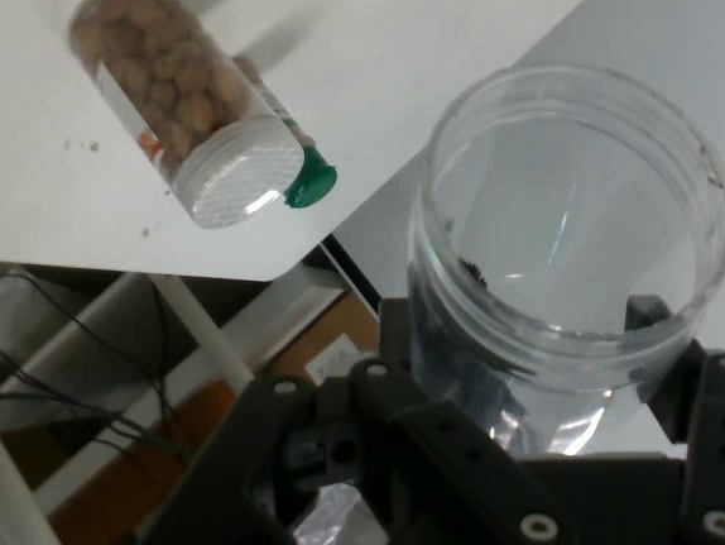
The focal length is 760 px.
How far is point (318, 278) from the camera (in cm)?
134.0
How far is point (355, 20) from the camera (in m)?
0.55
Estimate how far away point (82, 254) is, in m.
0.57
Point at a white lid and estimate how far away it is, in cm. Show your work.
Position in the image: (234, 175)
Endpoints: (187, 209), (290, 133)
Size in pixels = √((290 − 187)² + (209 − 133)²) = 128 px
True size ≈ 6.1 cm
Depth = focal length × true size / size in pixels = 760 × 6.1 / 128 = 36.2 cm
